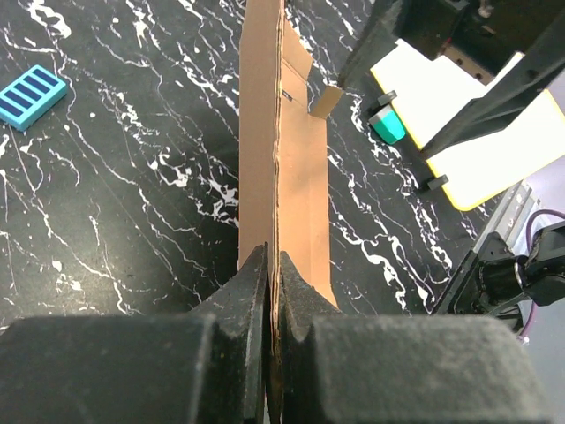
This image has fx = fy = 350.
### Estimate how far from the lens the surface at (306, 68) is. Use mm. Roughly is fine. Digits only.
352

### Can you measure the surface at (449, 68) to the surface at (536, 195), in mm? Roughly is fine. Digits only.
369

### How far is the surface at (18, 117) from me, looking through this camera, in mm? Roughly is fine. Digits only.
286

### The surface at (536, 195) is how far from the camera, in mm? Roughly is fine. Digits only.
686

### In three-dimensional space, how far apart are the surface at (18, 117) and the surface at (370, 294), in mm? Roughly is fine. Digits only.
397

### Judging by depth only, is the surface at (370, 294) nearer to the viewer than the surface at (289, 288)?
no

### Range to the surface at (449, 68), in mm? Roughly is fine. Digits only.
503

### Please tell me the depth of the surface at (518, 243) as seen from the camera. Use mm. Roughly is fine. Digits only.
611

